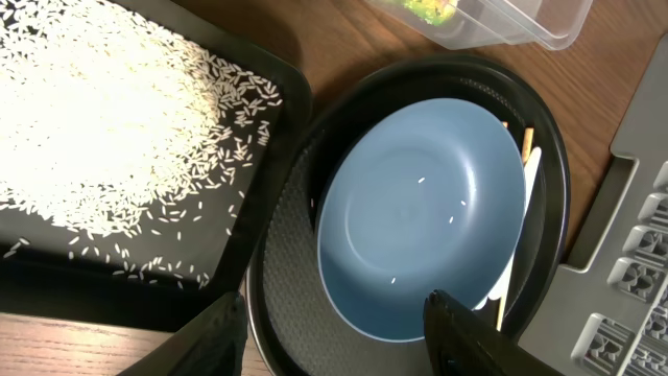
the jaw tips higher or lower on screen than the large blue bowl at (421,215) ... lower
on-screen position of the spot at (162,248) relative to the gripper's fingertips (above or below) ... above
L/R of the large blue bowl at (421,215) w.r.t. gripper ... right
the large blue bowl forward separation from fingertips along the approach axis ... 8.1 in
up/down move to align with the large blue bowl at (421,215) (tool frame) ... 3.6 in down
